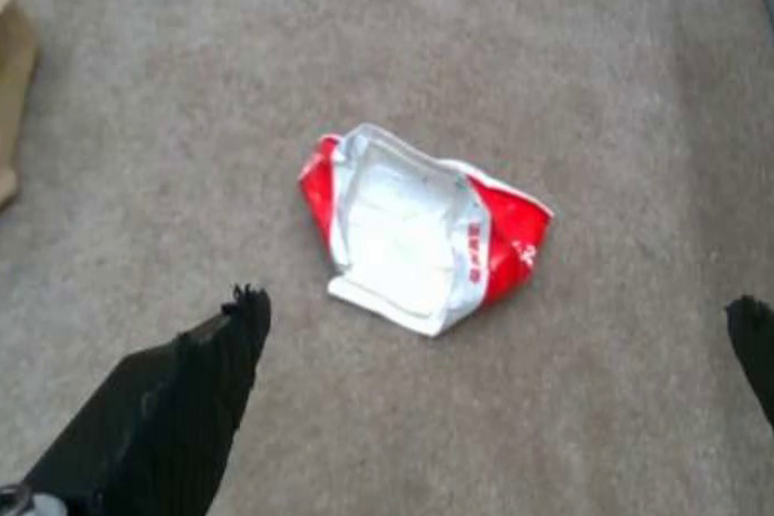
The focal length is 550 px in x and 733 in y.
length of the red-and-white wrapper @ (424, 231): 14.0 cm.
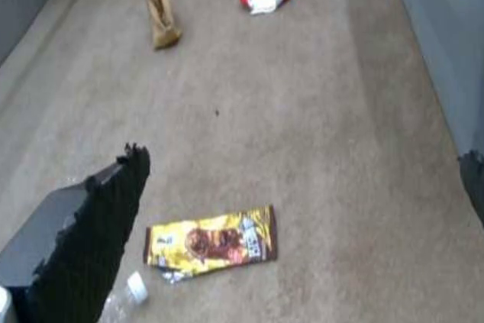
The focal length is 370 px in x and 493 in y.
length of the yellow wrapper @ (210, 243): 21.0 cm.
